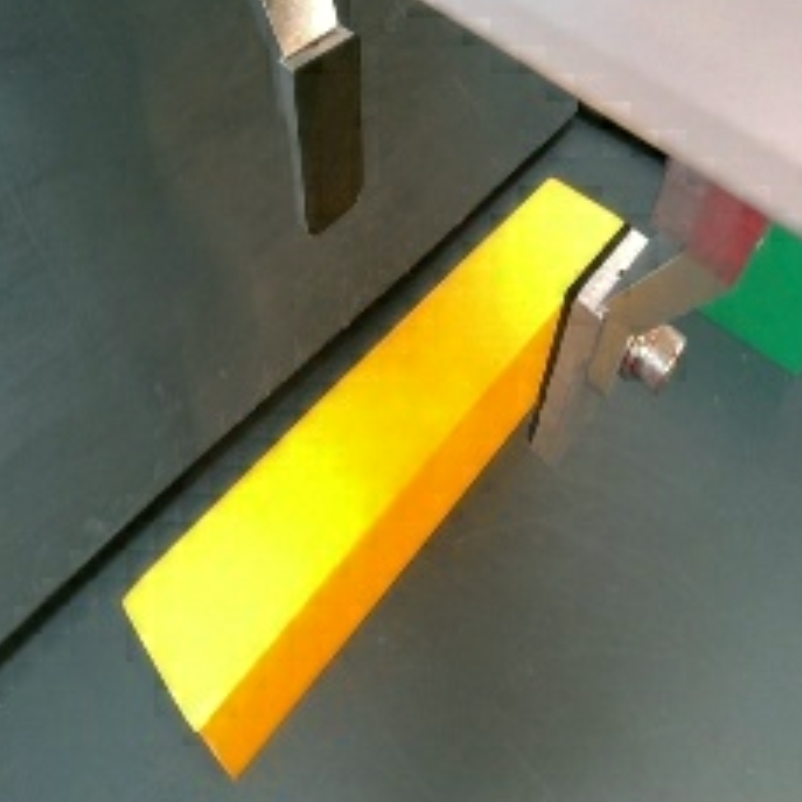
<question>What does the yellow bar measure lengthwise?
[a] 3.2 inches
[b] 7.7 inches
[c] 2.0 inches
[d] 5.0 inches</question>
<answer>[b]</answer>
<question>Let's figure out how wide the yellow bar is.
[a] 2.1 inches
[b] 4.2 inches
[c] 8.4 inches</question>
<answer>[a]</answer>
